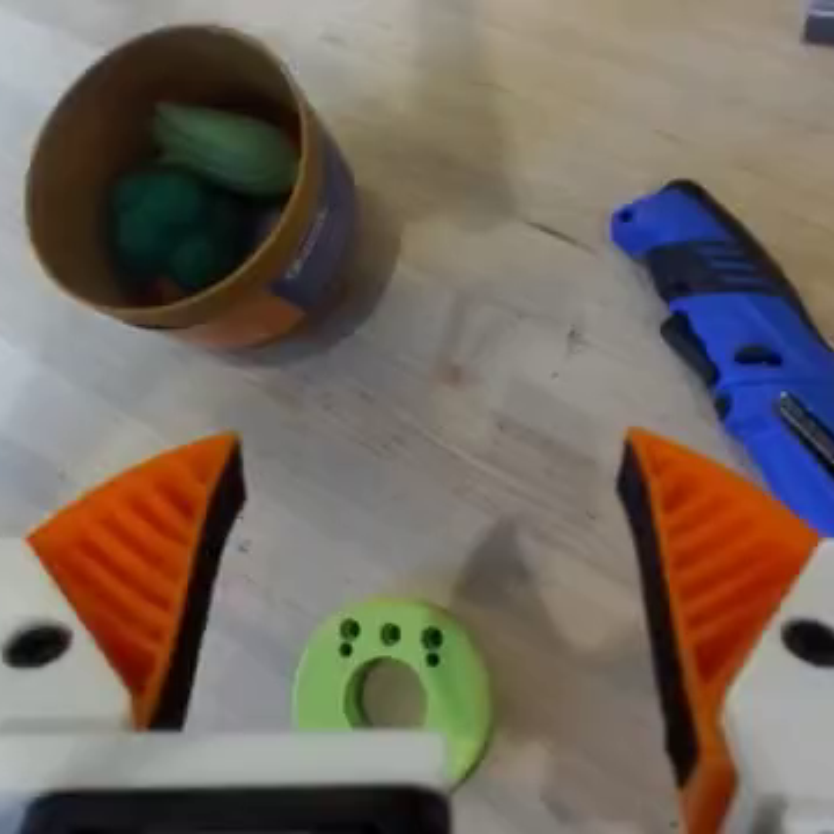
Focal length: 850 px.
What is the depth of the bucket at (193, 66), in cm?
38.7
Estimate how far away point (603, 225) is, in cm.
40.3
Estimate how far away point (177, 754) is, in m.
0.10
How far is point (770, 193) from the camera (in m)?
0.38
